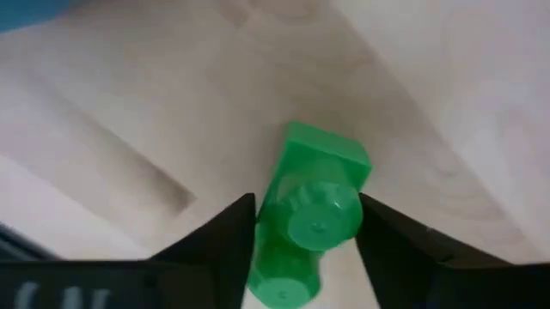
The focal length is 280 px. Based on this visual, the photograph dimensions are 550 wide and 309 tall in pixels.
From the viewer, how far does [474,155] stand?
11.3cm

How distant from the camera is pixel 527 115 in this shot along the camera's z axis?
0.339 feet

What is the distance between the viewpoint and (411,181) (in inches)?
4.81

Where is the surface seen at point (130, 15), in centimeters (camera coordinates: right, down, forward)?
(-5.3, -5.1, 9.9)

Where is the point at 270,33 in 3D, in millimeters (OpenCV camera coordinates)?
(-2, -43, 98)

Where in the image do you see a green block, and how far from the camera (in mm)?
[314, 210], 78 mm

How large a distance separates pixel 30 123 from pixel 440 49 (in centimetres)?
17.4

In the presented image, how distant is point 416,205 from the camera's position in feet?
0.420

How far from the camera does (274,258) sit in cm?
8.8

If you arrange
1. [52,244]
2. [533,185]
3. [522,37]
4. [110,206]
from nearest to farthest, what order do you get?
[522,37] < [533,185] < [110,206] < [52,244]

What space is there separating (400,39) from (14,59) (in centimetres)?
15.0

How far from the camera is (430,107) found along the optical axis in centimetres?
10.6

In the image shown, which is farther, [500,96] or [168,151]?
[168,151]

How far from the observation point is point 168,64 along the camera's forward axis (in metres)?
0.107

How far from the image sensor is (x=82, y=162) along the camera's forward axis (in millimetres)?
135

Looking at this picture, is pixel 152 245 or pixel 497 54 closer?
pixel 497 54

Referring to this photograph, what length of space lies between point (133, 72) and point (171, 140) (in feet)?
0.103

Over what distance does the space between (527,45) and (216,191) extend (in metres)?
0.133
